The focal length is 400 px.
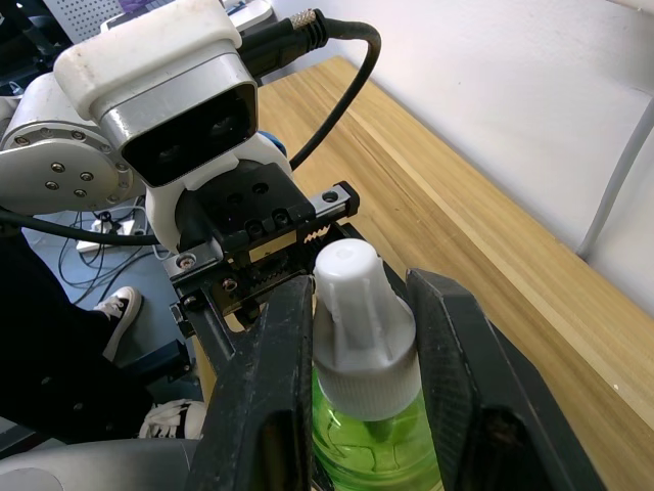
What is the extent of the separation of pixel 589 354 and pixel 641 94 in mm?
151

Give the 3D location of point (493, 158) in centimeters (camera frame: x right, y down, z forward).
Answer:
(14.7, -8.0, 35.3)

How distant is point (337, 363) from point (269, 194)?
0.075 m

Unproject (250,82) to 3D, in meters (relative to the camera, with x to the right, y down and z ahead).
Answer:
(-0.018, -0.040, 0.095)

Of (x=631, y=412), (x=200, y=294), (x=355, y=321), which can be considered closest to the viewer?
(x=355, y=321)

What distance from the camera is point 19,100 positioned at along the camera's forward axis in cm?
17.8

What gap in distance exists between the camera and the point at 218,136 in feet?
0.341

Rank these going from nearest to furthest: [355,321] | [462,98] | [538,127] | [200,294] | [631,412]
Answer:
[355,321] < [200,294] < [631,412] < [538,127] < [462,98]

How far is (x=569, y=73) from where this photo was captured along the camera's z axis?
0.792 feet

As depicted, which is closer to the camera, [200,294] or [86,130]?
[200,294]

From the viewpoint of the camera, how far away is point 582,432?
218mm

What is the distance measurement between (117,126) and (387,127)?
376 millimetres

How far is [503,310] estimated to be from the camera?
27.0 cm

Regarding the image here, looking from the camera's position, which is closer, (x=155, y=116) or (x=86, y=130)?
(x=155, y=116)

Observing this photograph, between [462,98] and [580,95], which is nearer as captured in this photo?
[580,95]

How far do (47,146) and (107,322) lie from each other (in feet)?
3.616

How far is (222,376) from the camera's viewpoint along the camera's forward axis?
6.5 centimetres

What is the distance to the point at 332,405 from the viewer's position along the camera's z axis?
0.098 m

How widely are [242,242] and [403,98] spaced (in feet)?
1.306

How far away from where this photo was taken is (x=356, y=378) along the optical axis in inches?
3.47

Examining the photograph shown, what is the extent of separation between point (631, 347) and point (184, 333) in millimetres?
259

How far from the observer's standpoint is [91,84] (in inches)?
3.55

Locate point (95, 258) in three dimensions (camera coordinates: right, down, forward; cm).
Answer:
(-84.7, 3.8, 143.7)
